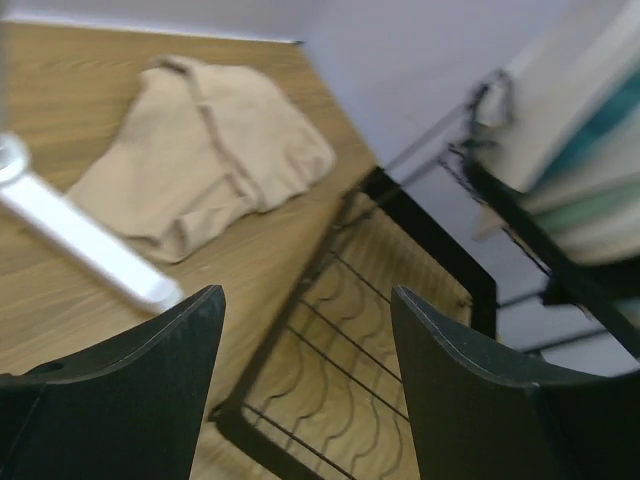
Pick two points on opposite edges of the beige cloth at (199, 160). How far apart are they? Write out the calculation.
Physical size ≈ 18.0 cm
Edges: (130, 110), (267, 210)
Apparent size = √((267 − 130)² + (210 − 110)²) = 170 px
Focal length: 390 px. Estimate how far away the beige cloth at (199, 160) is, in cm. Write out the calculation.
Distance = focal length × physical size / apparent size = 390 × 18.0 / 170 = 41.3 cm
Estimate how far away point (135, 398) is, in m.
0.08
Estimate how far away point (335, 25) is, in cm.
72.6
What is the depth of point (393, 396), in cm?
44.6
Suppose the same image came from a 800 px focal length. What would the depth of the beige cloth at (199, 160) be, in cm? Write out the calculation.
Distance = focal length × physical size / apparent size = 800 × 18.0 / 170 = 84.7 cm
